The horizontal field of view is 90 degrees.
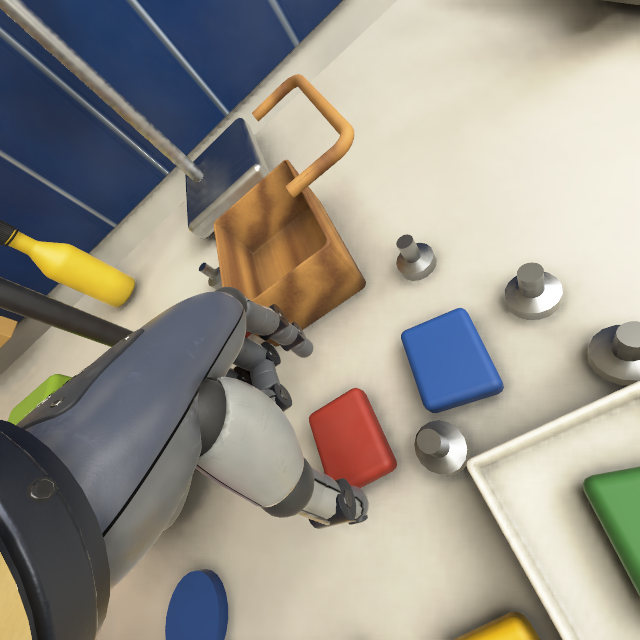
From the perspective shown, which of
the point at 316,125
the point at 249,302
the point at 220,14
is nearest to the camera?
the point at 249,302

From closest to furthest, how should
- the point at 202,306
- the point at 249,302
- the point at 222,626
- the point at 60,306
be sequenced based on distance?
the point at 202,306
the point at 249,302
the point at 222,626
the point at 60,306

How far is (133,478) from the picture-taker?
2.61 inches

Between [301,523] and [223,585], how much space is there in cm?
7.4

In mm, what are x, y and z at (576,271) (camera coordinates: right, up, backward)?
(147, 28, -185)

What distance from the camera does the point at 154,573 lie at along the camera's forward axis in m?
0.257

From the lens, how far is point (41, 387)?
0.343 metres

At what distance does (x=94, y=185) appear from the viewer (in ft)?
2.194

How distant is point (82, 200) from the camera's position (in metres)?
0.683

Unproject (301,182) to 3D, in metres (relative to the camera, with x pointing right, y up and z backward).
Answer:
(-0.011, 0.078, -0.183)

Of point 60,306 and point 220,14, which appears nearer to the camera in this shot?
point 60,306

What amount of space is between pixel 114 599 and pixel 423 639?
0.262 meters

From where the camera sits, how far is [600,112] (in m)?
0.218

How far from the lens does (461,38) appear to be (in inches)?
13.22

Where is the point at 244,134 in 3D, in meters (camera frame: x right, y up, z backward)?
(-0.105, 0.258, -0.447)

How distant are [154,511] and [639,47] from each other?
1.236 ft

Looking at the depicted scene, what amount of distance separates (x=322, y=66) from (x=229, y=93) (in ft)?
0.630

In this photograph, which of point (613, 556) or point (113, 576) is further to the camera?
point (613, 556)

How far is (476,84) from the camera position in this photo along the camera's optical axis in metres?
0.294

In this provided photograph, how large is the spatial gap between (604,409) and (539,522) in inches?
2.32

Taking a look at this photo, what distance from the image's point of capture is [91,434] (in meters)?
0.068
